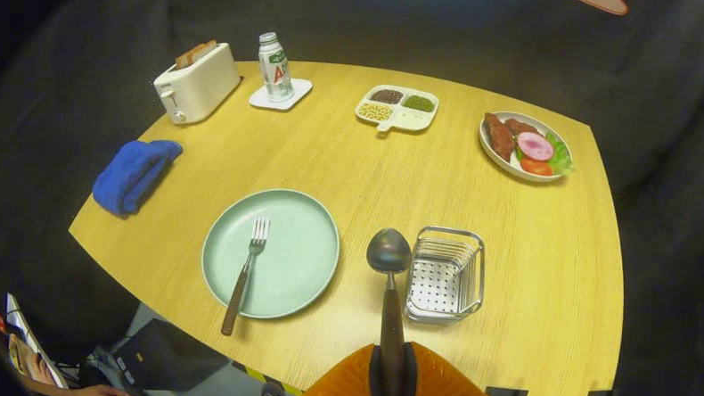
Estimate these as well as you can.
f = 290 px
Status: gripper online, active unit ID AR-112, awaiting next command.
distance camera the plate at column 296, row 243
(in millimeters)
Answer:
about 409 mm
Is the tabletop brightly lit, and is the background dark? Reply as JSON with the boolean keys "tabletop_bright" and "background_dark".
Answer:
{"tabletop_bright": true, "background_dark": true}
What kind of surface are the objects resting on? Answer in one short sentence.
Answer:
They are on a light, yellowish wood-look tabletop.
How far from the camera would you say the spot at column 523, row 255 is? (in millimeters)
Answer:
about 365 mm
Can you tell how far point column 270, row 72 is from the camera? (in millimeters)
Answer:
about 572 mm
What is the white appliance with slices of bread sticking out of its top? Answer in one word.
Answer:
Toaster
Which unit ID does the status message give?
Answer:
Unit ID AR-112
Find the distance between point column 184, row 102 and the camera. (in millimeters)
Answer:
about 574 mm
